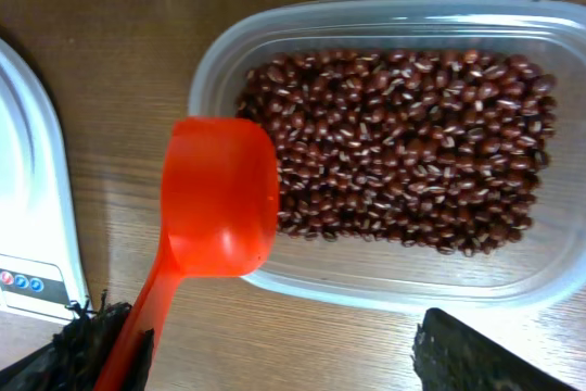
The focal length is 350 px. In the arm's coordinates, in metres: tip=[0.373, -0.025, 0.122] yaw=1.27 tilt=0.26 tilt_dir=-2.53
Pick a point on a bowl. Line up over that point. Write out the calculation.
Bowl: at (351, 272)
Spot straight below the gripper: (317, 217)
Error right in the picture ~ 0.019 m
Error up in the picture ~ -0.050 m
Picture right, in the arm's axes = (cos(yaw), sin(yaw)) = (cos(1.27), sin(1.27)) = (0.296, 0.955)
Picture up, in the arm's axes = (-sin(yaw), cos(yaw)) = (-0.955, 0.296)
Move = error right * picture right + error up * picture up = 0.019 * (0.296, 0.955) + (-0.050) * (-0.955, 0.296) = (0.053, 0.003) m
New position = tip + move = (0.373, -0.025) + (0.053, 0.003) = (0.426, -0.022) m
Length of the move = sqrt(0.053**2 + 0.003**2) = 0.053 m
Lined up before moving (within 0.02 m)? 0.053 >= 0.02, so no
